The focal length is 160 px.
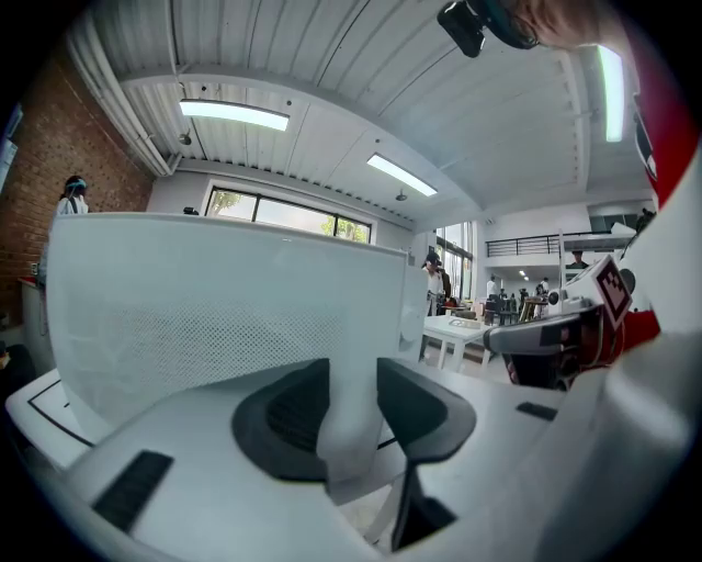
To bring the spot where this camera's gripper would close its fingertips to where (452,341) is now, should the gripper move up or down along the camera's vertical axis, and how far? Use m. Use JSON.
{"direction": "down", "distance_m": 0.329}

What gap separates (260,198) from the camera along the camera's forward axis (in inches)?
100.26

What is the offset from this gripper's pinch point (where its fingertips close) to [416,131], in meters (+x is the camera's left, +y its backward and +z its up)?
(-0.695, -1.268, 1.693)

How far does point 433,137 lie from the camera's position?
1.413 metres

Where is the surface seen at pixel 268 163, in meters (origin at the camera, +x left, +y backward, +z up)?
(1.304, -2.098, 1.837)

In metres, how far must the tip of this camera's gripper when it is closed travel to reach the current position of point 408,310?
0.093

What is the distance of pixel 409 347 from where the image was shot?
186mm

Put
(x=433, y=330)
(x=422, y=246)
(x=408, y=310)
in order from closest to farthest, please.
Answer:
(x=408, y=310)
(x=433, y=330)
(x=422, y=246)

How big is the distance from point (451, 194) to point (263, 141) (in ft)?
9.994

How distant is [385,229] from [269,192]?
244.7 centimetres

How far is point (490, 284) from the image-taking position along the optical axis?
472.2 cm

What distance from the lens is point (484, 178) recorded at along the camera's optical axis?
71.78 inches

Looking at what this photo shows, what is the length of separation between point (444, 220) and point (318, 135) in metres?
2.884

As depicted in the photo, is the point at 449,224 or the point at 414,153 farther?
the point at 449,224

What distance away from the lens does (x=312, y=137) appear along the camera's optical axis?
165.7 centimetres

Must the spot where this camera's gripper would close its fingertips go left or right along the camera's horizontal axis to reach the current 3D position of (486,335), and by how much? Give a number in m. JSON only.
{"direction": "right", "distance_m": 0.124}

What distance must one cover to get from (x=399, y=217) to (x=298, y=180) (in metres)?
2.346

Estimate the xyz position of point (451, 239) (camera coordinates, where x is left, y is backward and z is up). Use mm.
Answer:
(-3173, -4757, 1311)

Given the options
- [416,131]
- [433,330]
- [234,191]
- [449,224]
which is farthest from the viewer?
[449,224]

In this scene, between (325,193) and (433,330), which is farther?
(325,193)

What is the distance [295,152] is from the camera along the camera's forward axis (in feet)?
6.255

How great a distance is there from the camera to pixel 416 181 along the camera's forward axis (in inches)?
74.10

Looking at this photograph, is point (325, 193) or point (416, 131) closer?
point (416, 131)

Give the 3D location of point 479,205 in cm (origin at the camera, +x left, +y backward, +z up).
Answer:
(-224.7, -234.2, 132.0)

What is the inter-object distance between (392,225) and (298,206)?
2.058 m

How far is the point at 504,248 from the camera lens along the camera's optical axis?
4.528 meters

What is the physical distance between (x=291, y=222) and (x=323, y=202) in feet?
2.275
